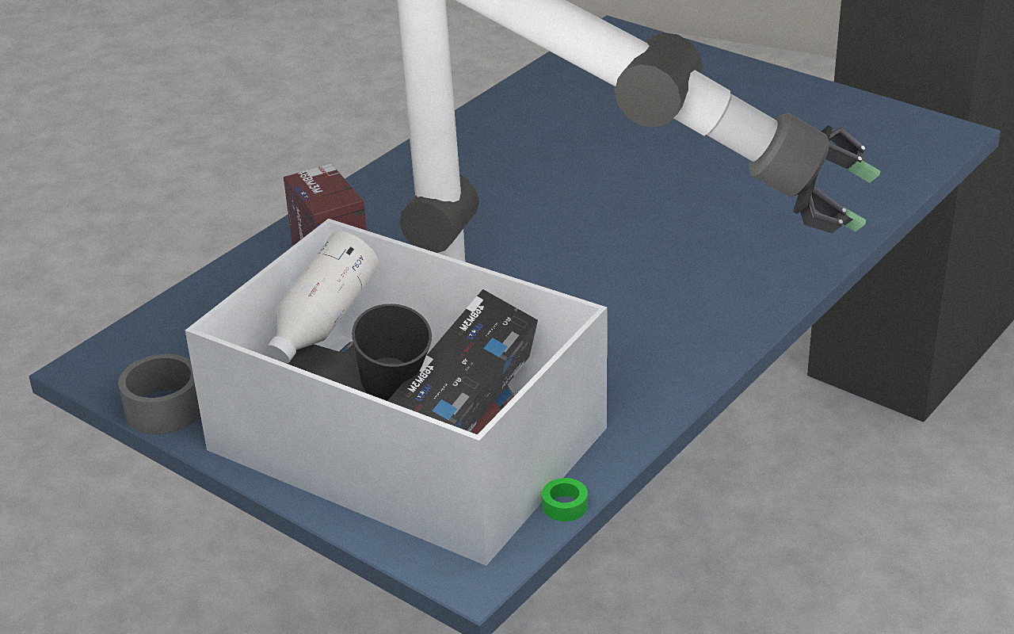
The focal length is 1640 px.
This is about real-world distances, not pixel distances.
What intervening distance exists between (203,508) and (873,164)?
1383 millimetres

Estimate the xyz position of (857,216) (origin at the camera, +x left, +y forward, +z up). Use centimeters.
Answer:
(-36.7, 172.1, 10.5)

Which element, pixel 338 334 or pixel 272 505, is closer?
pixel 272 505

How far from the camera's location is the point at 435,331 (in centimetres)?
195.8

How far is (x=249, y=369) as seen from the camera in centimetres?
176.1

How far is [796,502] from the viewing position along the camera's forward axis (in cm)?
296.6

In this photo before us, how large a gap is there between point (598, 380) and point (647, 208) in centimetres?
50.6

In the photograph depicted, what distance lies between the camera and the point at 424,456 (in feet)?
5.504

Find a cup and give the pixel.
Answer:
[390, 345]

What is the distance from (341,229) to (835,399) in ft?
5.013

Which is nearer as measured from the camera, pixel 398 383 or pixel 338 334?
pixel 398 383

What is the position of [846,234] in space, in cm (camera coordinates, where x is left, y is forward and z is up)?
(-45.7, 221.0, 11.1)

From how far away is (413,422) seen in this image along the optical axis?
1.658m

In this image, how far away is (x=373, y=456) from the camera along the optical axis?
1724 mm

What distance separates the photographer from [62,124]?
422.9 cm

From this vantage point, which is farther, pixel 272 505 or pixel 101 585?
pixel 101 585

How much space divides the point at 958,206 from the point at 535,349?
1.258 m

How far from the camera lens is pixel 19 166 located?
4.059 m
